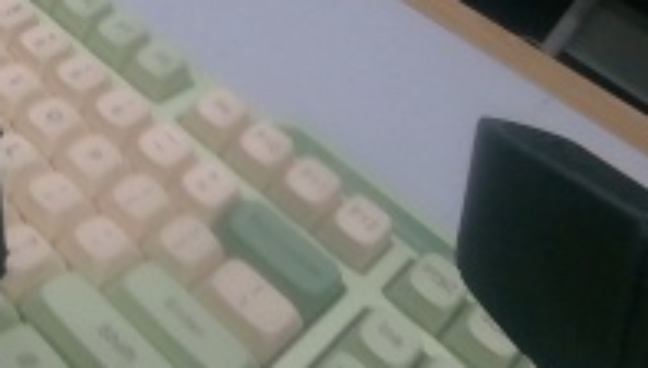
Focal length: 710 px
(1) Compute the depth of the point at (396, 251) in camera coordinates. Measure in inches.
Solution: It's about 8.9 in away.
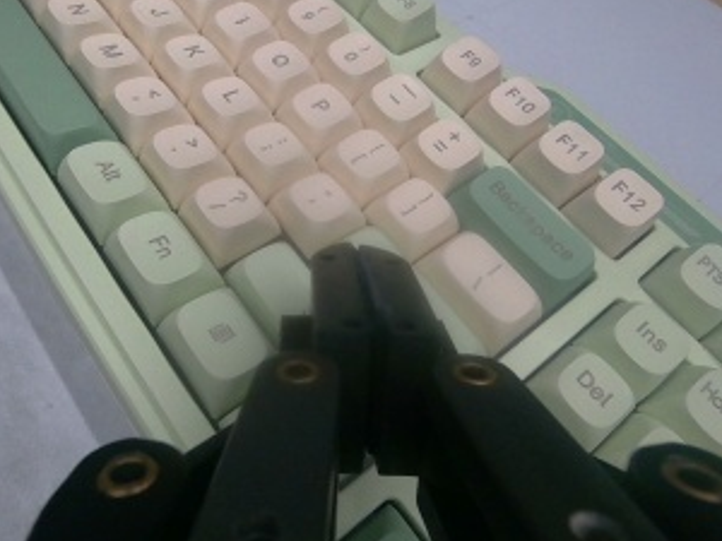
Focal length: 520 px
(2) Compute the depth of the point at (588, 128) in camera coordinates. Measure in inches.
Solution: It's about 6.4 in away.
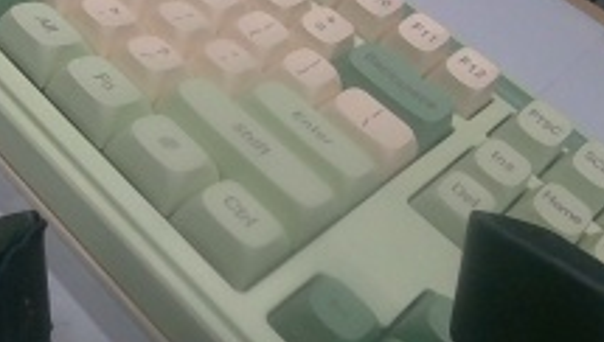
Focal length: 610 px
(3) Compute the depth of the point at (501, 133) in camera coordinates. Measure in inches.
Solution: It's about 7.6 in away.
